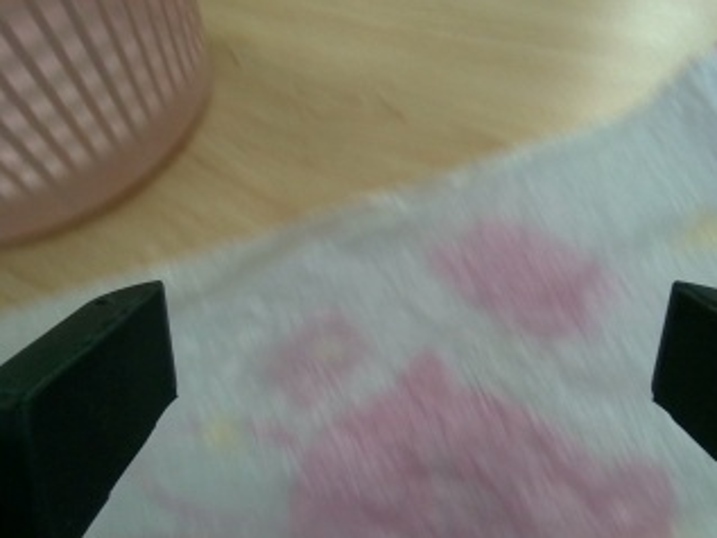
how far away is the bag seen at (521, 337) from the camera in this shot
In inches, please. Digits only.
7.1
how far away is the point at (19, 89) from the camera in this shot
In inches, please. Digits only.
6.8
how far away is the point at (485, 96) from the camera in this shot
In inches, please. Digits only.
9.8
